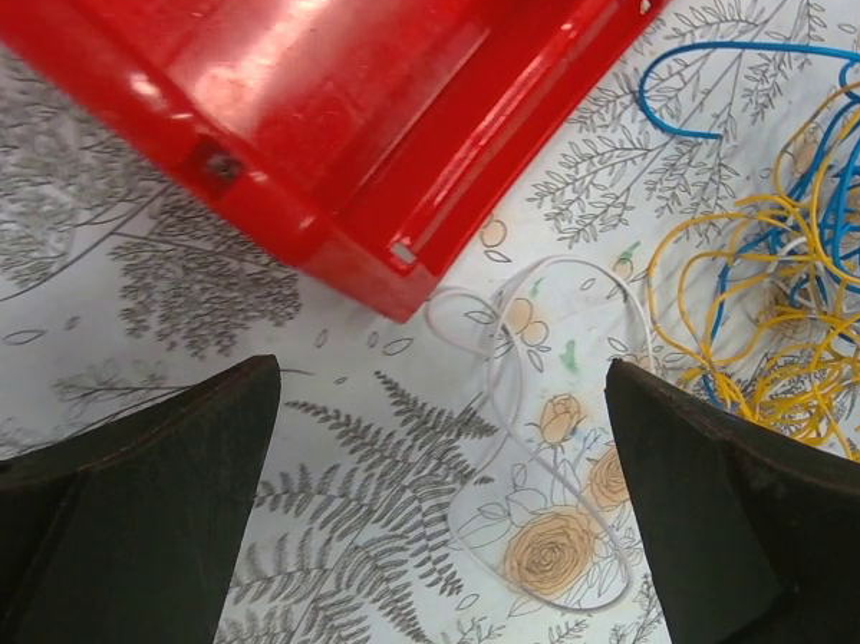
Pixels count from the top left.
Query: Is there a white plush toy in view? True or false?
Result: false
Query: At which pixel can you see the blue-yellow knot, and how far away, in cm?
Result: (804, 284), 21 centimeters
